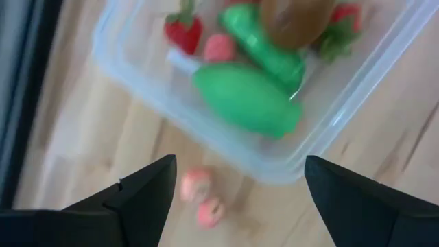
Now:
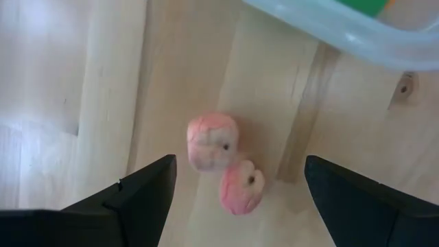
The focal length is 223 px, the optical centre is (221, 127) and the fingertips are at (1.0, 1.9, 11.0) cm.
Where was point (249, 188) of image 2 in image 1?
[214, 214]
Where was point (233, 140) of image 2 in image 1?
[208, 187]
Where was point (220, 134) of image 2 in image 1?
[201, 184]
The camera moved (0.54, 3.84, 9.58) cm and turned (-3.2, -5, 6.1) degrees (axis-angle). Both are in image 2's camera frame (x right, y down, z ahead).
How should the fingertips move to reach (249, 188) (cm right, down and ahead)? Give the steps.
Same point in image 1: (214, 214)
Lens distortion: small, but the shift is too small to rely on once the turn is undone
Depth ≈ 12.8 cm
Right of the camera = (x - centre x) × depth / focal length = (249 - 221) × 12.8 / 223 = 1.6 cm
Down from the camera = (y - centre y) × depth / focal length = (188 - 127) × 12.8 / 223 = 3.5 cm
Offset = (right, down, depth) - fingertips = (1.6, 3.5, 12.8) - (1.0, 1.9, 11.0) = (0.6, 1.6, 1.8) cm
Between the fingers? no
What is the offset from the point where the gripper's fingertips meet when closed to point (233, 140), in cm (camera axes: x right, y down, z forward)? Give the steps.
Same point in image 1: (208, 187)
Lens distortion: small
Corrected for the turn = (208, 187) rotated by (3.2, 5, -6.1) degrees = (233, 174)
Shift in y = 174 - 140 = 34 px
Pixels from centre = 174 - 127 = 47 px
Depth = (focal length × move down - pixels from centre × move ahead) / shift = (223 × 3.84 - 47 × 9.58) / 34 = (856.32 - 450.26) / 34 = 406.06 / 34 = 11.9 cm
Right of the camera = (x - centre x) × depth / focal length = (233 - 221) × 11.9 / 223 = 0.6 cm
Down from the camera = (y - centre y) × depth / focal length = (140 - 127) × 11.9 / 223 = 0.7 cm
Offset = (right, down, depth) - fingertips = (0.6, 0.7, 11.9) - (1.0, 1.9, 11.0) = (-0.4, -1.2, 0.9) cm
Between the fingers? maybe
